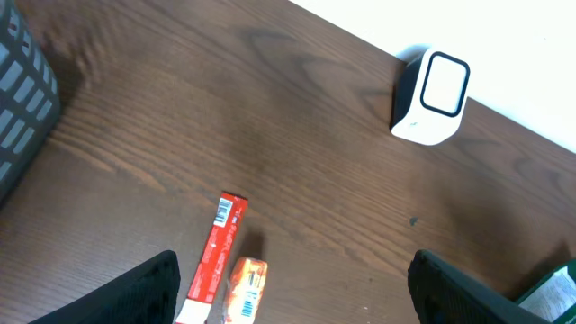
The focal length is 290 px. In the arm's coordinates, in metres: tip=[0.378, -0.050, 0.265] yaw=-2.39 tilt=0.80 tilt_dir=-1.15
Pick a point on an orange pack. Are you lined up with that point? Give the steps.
Orange pack: pixel (245, 292)
Going straight down, the gripper lands at: (215, 252)
Gap right in the image: about 0.030 m
Gap up in the image: about -0.037 m
Image right, in the arm's axes = (cos(yaw), sin(yaw)) = (cos(-2.39), sin(-2.39)) = (-0.731, -0.683)
Image up, in the arm's axes = (-sin(yaw), cos(yaw)) = (0.683, -0.731)
Move = gap right * image right + gap up * image up = 0.030 * (-0.731, -0.683) + (-0.037) * (0.683, -0.731) = (-0.047, 0.007) m
Goal = tip + move = (0.378, -0.050) + (-0.047, 0.007) = (0.331, -0.043) m
Length of the move = sqrt((-0.047)^2 + 0.007^2) = 0.048 m
Lined up (within 0.02 m)? 0.048 >= 0.02, so no
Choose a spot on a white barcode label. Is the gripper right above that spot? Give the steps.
White barcode label: pixel (225, 205)
Going straight down, the gripper lands at: (215, 252)
Gap right in the image: about 0.008 m
Gap up in the image: about 0.054 m
Image right, in the arm's axes = (cos(yaw), sin(yaw)) = (cos(-2.39), sin(-2.39)) = (-0.731, -0.683)
Image up, in the arm's axes = (-sin(yaw), cos(yaw)) = (0.683, -0.731)
Move = gap right * image right + gap up * image up = 0.008 * (-0.731, -0.683) + 0.054 * (0.683, -0.731) = (0.031, -0.045) m
Goal = tip + move = (0.378, -0.050) + (0.031, -0.045) = (0.409, -0.095) m
Length of the move = sqrt(0.031^2 + (-0.045)^2) = 0.055 m
Lined up (within 0.02 m)? 0.055 >= 0.02, so no
